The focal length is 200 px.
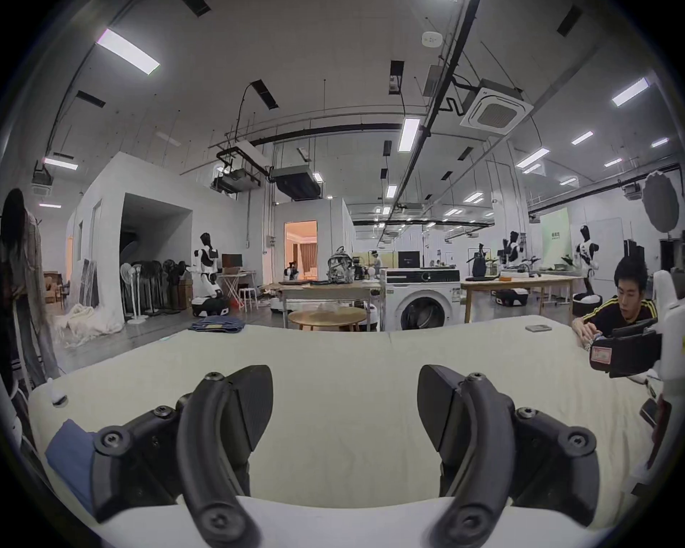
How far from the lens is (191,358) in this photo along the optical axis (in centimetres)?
54.7

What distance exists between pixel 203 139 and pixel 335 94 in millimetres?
4182

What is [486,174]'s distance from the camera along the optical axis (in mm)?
5665

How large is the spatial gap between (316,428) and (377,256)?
721.5 centimetres

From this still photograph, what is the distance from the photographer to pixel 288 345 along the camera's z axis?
78.6 centimetres

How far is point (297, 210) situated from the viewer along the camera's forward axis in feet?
21.340

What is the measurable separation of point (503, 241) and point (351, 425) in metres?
6.010

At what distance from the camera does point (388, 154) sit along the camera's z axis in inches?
272.36

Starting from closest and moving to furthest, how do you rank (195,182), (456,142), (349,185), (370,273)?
(370,273), (195,182), (456,142), (349,185)

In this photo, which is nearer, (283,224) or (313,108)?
(313,108)

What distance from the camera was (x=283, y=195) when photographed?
6719mm

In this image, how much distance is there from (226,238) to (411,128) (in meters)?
5.374

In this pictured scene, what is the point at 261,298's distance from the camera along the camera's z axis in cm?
480.5

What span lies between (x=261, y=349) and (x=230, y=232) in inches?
227.31

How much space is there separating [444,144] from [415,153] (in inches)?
113.99

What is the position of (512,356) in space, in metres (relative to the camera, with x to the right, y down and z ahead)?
(0.594, 0.286, 0.514)

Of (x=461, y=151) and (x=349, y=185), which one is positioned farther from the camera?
(x=349, y=185)

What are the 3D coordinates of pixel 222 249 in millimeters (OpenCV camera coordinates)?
(-3333, -689, 5058)

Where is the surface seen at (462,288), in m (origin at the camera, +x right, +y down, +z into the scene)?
(0.932, 0.110, 1.419)

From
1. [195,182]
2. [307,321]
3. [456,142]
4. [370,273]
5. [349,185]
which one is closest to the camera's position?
[307,321]

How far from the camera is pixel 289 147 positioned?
20.357 feet

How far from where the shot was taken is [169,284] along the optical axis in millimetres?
3433
